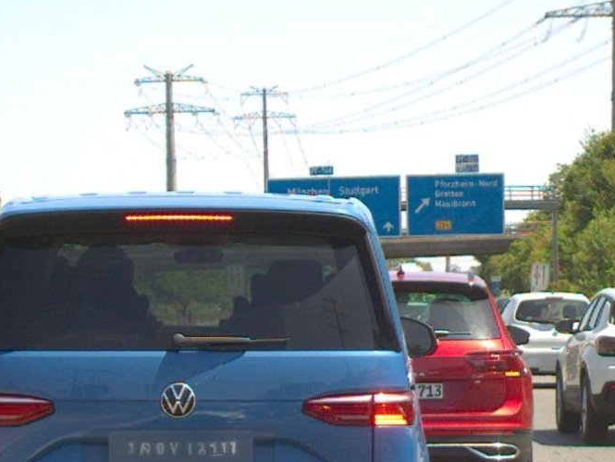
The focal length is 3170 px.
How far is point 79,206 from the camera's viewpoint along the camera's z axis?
12105 mm

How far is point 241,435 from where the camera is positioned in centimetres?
1165

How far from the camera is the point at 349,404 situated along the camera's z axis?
38.2 ft

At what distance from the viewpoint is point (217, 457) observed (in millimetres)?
11665

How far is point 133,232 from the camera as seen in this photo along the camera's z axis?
11.8 metres

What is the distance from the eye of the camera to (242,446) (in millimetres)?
11632

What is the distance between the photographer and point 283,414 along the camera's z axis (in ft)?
38.3

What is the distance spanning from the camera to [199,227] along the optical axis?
462 inches

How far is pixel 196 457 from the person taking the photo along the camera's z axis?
11.7 meters
